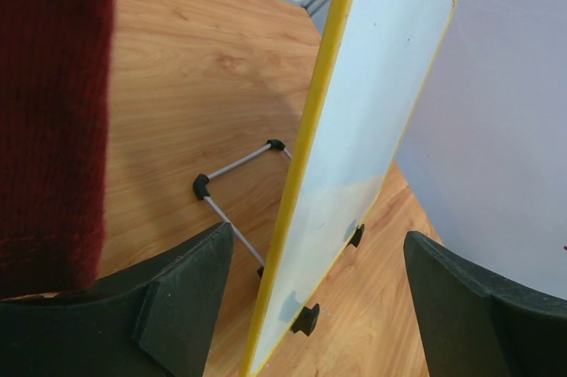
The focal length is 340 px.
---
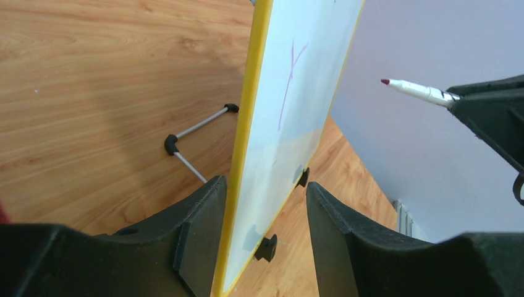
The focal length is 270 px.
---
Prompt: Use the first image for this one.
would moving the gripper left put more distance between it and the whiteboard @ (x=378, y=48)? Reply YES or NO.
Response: YES

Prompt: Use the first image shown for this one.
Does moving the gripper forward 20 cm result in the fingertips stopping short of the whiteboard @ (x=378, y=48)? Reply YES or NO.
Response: NO

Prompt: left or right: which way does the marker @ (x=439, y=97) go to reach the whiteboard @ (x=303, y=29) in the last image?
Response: left

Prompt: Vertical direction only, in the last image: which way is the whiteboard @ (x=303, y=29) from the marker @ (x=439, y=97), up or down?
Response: up

